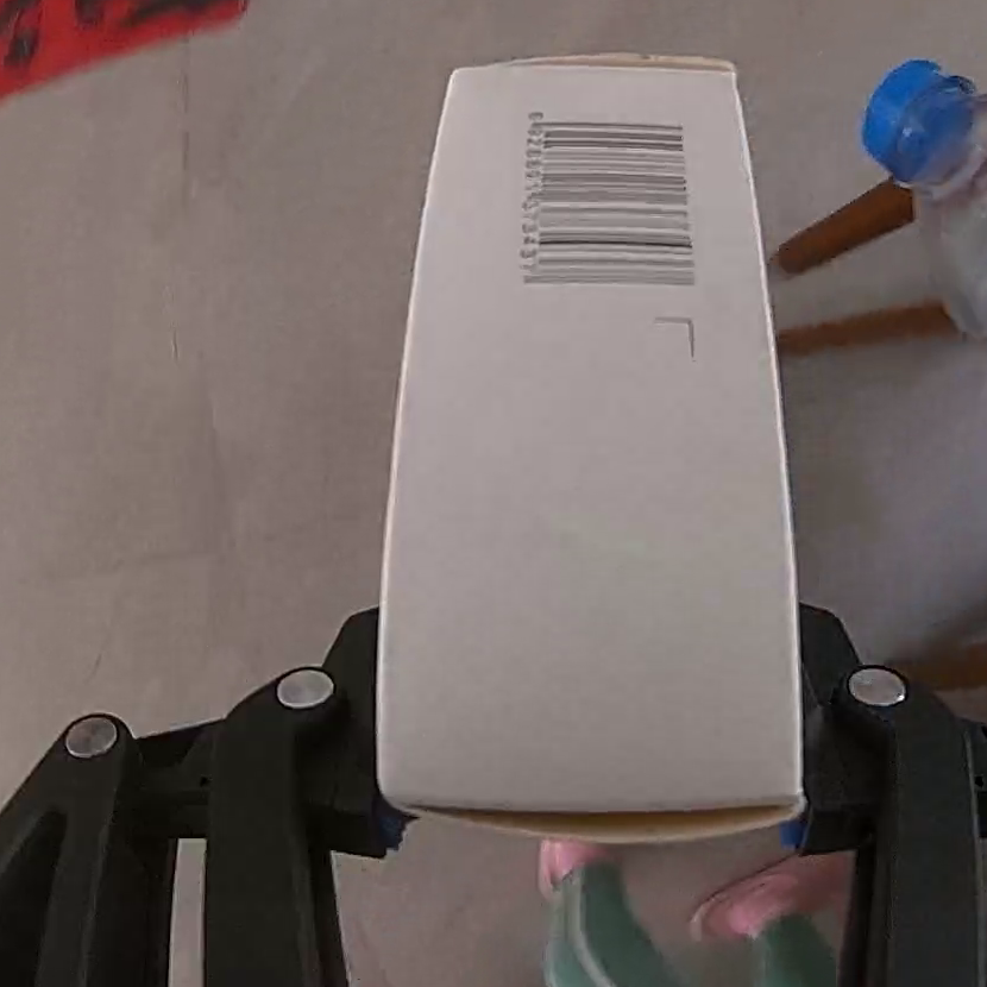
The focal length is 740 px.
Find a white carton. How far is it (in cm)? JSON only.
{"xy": [585, 643], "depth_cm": 7.1}
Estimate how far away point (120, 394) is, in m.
0.76
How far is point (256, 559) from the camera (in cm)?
74.4
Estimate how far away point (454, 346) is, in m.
0.08
